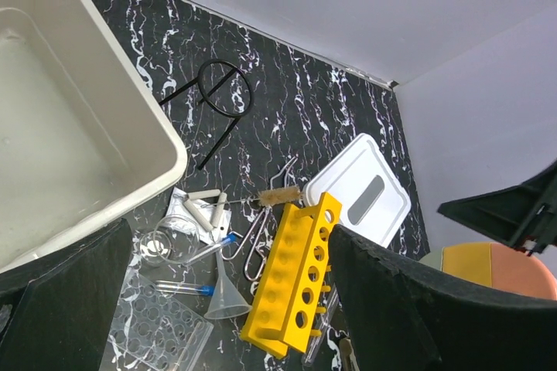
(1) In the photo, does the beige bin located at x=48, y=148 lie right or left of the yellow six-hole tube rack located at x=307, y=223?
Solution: left
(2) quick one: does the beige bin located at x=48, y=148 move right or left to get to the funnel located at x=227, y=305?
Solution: right
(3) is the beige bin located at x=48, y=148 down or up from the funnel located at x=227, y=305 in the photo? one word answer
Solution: up
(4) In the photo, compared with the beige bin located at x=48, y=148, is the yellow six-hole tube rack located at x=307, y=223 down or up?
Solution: down
